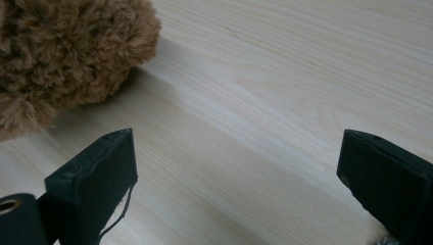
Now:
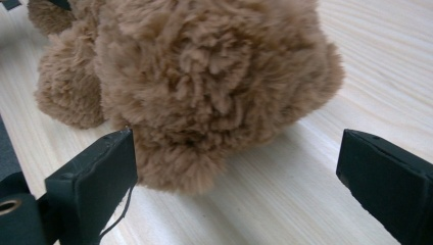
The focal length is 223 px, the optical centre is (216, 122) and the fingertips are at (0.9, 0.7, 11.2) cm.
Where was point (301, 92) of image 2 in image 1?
[102, 35]
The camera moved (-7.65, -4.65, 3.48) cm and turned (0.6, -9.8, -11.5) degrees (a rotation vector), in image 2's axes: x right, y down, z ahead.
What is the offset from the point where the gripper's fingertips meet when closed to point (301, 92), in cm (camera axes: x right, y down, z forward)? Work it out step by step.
In image 1: (102, 35)
Lens distortion: small
Corrected for the turn = (102, 35) rotated by (-0.6, 9.8, 11.5) degrees = (164, 27)
Disparity in x = 164 - 301 = -137 px
Pixels from centre = 164 - 216 = -52 px
Depth = (focal length * move right - pixels from centre * move ahead) / disparity = (223 * (-7.65) - (-52) * 3.48) / (-137) = (-1705.95 - (-180.96)) / (-137) = -1524.99 / (-137) = 11.1 cm
Right of the camera = (x - centre x) * depth / focal length = (301 - 216) * 11.1 / 223 = 4.2 cm
Down from the camera = (y - centre y) * depth / focal length = (92 - 122) * 11.1 / 223 = -1.5 cm
From the fingertips = (right, down, depth) - fingertips = (4.2, -1.5, 11.1) - (0.9, 0.7, 11.2) = (3.3, -2.2, -0.1) cm
Would closing now pinch that exact spot? no
